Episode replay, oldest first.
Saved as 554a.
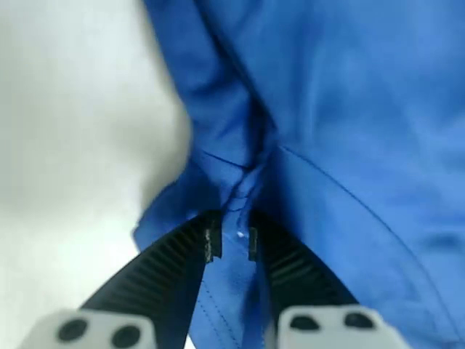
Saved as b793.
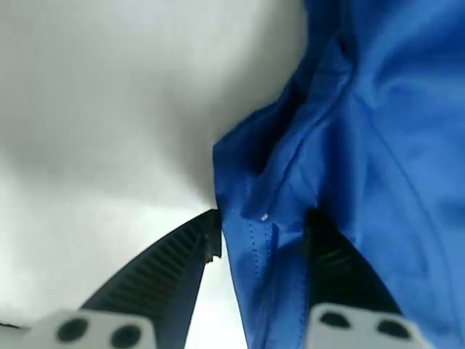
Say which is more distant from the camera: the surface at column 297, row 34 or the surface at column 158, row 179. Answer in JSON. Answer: {"value": "surface at column 158, row 179"}
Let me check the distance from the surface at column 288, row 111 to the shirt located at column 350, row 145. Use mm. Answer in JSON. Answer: {"value_mm": 25}
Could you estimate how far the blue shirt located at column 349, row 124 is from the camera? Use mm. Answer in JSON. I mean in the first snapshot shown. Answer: {"value_mm": 117}
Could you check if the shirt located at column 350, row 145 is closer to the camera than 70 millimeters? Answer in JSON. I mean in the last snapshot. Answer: {"value": false}
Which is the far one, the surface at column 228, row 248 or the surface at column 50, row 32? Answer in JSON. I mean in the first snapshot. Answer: {"value": "surface at column 228, row 248"}
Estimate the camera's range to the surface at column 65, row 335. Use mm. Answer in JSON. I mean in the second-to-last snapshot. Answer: {"value_mm": 69}
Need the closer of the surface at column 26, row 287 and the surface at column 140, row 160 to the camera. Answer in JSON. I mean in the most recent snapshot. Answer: {"value": "surface at column 140, row 160"}
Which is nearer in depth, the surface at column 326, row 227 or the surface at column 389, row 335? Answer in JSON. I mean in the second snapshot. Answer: {"value": "surface at column 389, row 335"}
